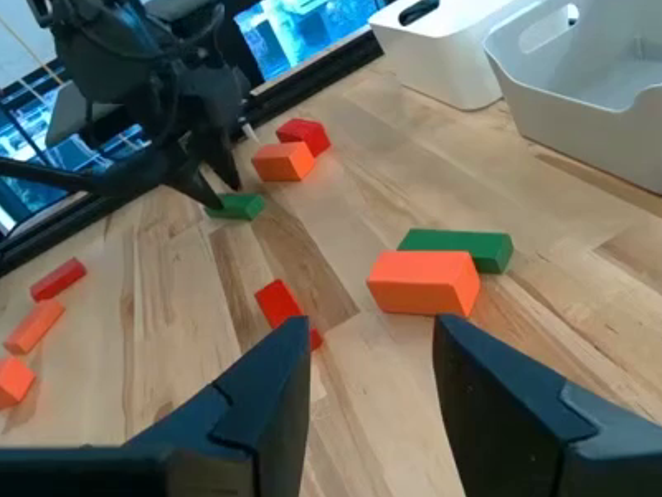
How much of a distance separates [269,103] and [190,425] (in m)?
0.741

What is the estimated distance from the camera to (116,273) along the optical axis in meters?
0.583

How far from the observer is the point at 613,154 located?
344 mm

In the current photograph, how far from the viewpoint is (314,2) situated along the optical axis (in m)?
3.309

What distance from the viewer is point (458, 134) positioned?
0.499 meters

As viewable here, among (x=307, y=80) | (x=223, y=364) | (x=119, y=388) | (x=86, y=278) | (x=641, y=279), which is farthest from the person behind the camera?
(x=307, y=80)

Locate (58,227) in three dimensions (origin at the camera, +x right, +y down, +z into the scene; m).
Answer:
(-0.380, -0.030, 0.738)

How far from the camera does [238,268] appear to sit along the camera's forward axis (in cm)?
48.0

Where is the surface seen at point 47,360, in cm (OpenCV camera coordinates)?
(-26.7, 10.5, 49.7)

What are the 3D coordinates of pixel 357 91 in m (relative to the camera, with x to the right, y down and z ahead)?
(0.034, -0.205, 0.698)

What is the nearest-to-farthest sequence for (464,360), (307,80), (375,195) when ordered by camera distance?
(464,360) → (375,195) → (307,80)

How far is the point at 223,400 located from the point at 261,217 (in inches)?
18.60

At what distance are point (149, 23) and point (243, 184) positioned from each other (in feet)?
0.773

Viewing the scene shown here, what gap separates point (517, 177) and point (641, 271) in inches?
5.28

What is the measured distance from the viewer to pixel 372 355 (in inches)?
13.05

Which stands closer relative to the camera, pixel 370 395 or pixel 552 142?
pixel 370 395

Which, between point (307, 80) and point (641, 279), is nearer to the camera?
point (641, 279)

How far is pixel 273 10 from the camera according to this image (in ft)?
10.767

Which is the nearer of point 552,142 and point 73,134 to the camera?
point 552,142

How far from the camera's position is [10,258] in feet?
2.403

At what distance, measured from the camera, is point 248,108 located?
779 millimetres

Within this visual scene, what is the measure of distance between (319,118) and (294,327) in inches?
24.00

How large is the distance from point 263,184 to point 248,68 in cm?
62.6
